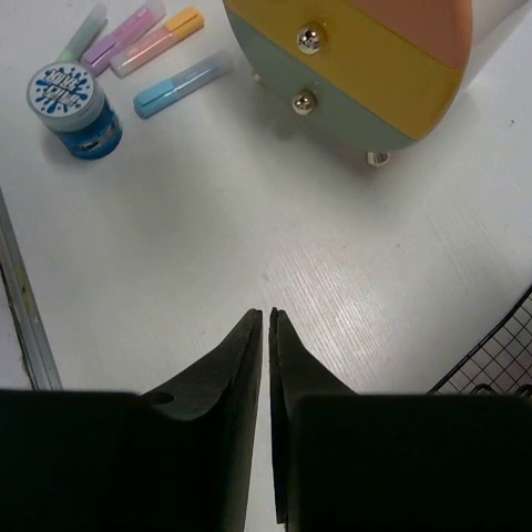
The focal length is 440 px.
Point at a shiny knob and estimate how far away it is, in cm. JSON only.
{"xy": [311, 36], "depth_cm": 32.6}
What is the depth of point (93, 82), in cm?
39.5
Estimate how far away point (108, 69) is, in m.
0.483
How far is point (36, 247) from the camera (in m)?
0.423
